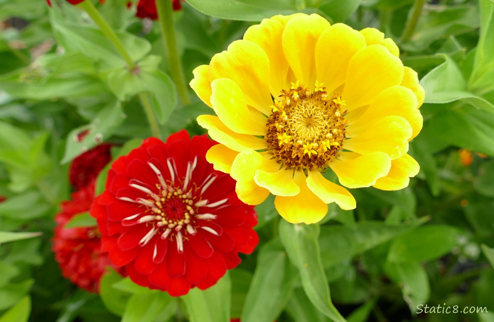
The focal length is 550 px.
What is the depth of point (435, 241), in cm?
26.2
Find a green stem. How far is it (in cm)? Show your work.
Pixel: (150, 114)
Edges: (141, 92), (160, 138)
Size in the image = √((160 − 141)² + (138 − 92)²) = 50 px
Physical size ≈ 2.1 cm
Distance = focal length × physical size ÷ size in the image = 550 × 2.1 ÷ 50 = 23.1 cm
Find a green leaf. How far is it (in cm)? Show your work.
Pixel: (356, 239)
Edges: (321, 248), (422, 221)
Size in the image = √((422 − 321)² + (248 − 221)²) = 105 px
Physical size ≈ 4.4 cm
Distance = focal length × physical size ÷ size in the image = 550 × 4.4 ÷ 105 = 23.0 cm
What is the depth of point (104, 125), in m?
0.238
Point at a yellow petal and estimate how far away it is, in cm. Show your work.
Pixel: (272, 50)
Edges: (263, 19), (279, 94)
Size in the image = √((279 − 263)² + (94 − 19)²) = 77 px
Physical size ≈ 2.4 cm
Distance = focal length × physical size ÷ size in the image = 550 × 2.4 ÷ 77 = 17.1 cm
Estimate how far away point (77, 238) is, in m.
0.253
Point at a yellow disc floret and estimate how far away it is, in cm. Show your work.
Pixel: (306, 126)
Edges: (294, 168), (318, 83)
Size in the image = √((318 − 294)² + (168 − 83)²) = 88 px
Physical size ≈ 3.1 cm
Distance = focal length × physical size ÷ size in the image = 550 × 3.1 ÷ 88 = 19.4 cm
